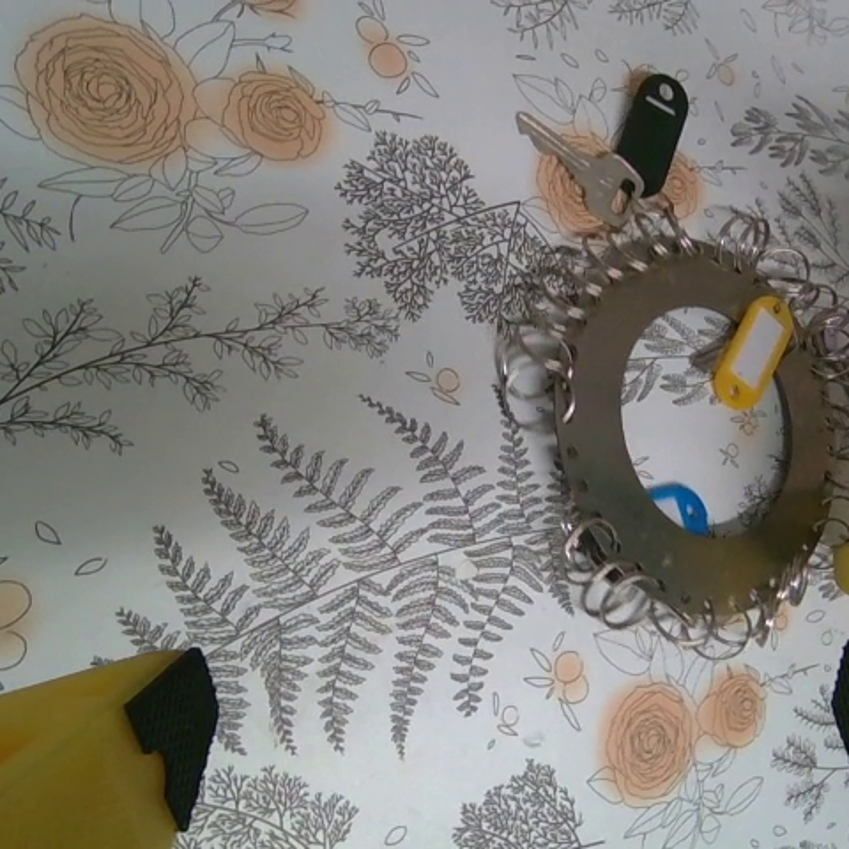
Which lateral direction should the end effector move to line up with the black-headed key seen at (653,121)?
Right.
In the image, to move the blue-headed key seen at (685,506) to the yellow-headed key seen at (752,349), is the direction down or up?
Up.
Does a 50 cm forward stroke of the gripper leave the fingertips short of the black-headed key seen at (653,121)?
No.
To get to the yellow-headed key seen at (752,349), does the black-headed key seen at (653,121) need to travel up or down in the frame?
Down.
